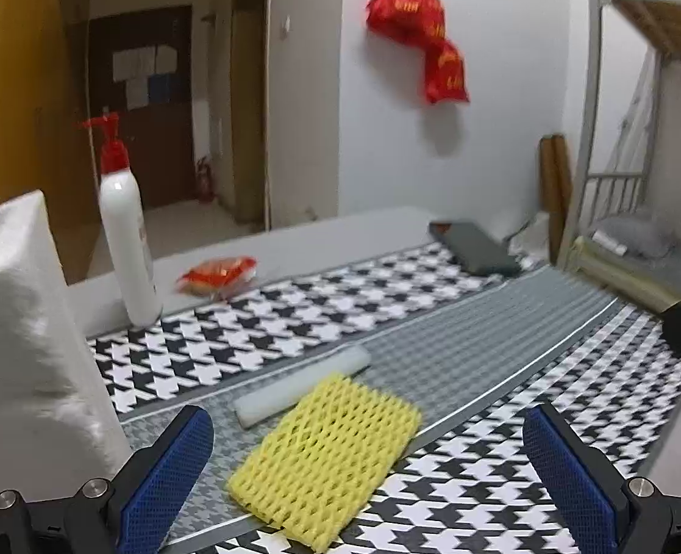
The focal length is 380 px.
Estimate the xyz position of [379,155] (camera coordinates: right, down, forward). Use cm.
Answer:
(15.0, -48.4, 143.9)

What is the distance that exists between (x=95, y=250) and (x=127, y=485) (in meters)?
3.131

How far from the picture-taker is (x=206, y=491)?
7.12 inches

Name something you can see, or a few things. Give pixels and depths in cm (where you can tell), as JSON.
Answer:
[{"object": "yellow foam net", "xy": [325, 468]}, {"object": "white foam stick", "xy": [303, 386], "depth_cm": 25.0}, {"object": "houndstooth table runner", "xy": [425, 545], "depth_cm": 15.1}]

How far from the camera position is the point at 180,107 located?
318.4cm

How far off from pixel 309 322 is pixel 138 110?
3664 millimetres

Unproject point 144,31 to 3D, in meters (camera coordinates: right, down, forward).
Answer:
(-1.902, -2.345, 2.645)

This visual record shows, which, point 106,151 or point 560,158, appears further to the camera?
point 560,158

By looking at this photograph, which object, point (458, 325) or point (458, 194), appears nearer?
point (458, 325)

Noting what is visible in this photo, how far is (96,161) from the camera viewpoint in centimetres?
294.8

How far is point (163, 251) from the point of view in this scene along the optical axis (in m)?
2.475

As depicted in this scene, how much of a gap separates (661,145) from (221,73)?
3151 mm

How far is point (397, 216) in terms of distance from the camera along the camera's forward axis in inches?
23.84

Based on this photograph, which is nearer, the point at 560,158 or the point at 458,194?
the point at 458,194

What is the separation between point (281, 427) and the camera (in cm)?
20.9

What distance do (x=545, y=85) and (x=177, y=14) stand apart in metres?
3.266

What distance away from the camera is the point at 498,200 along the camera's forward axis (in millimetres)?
1902

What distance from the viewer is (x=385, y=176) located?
1.492m
